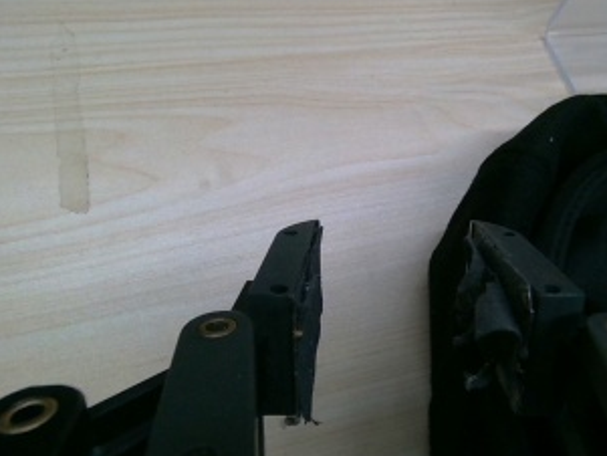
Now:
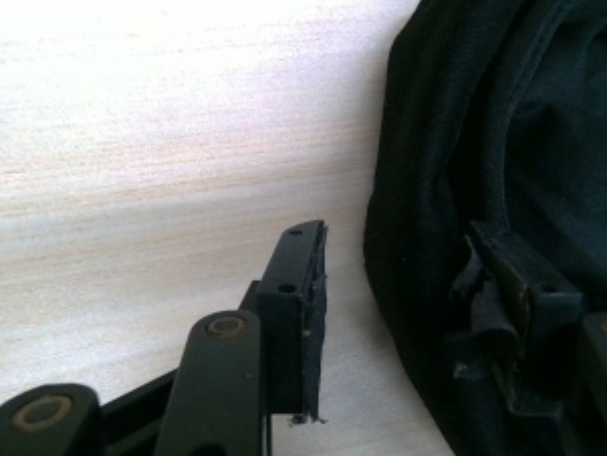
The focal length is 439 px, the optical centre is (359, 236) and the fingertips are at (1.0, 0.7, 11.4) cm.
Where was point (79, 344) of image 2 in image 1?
out of view
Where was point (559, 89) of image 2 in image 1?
[590, 279]
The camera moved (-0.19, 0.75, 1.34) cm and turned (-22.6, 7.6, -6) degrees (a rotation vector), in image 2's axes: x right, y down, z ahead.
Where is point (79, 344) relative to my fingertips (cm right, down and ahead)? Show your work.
Match in image 1: out of view, so can't triangulate
Depth by eye ≈ 12.0 cm
Right of the camera = (x - centre x) × depth / focal length = (79 - 359) × 12.0 / 439 = -7.7 cm
Down from the camera = (y - centre y) × depth / focal length = (344 - 236) × 12.0 / 439 = 3.0 cm
Offset = (right, down, depth) - fingertips = (-7.7, 3.0, 12.0) - (1.0, 0.7, 11.4) = (-8.7, 2.3, 0.6) cm
Would closing now pinch that exact spot? no
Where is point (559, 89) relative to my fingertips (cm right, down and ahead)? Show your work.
Match in image 1: (590, 279)
Lens distortion: small
Without the rotation = (590, 279) rotated by (22.6, -7.6, 6) degrees = (529, 125)
Parallax in y = 125 - 89 = 36 px
Pixels from centre = 125 - 236 = -111 px
Depth = (focal length × move down - pixels from centre × move ahead) / parallax = (439 × 0.75 - (-111) × 1.34) / 36 = (329.25 - (-148.74)) / 36 = 477.99 / 36 = 13.3 cm
Right of the camera = (x - centre x) × depth / focal length = (559 - 359) × 13.3 / 439 = 6.1 cm
Down from the camera = (y - centre y) × depth / focal length = (89 - 236) × 13.3 / 439 = -4.5 cm
Offset = (right, down, depth) - fingertips = (6.1, -4.5, 13.3) - (1.0, 0.7, 11.4) = (5.1, -5.2, 1.9) cm
Would closing now pinch that exact spot? no
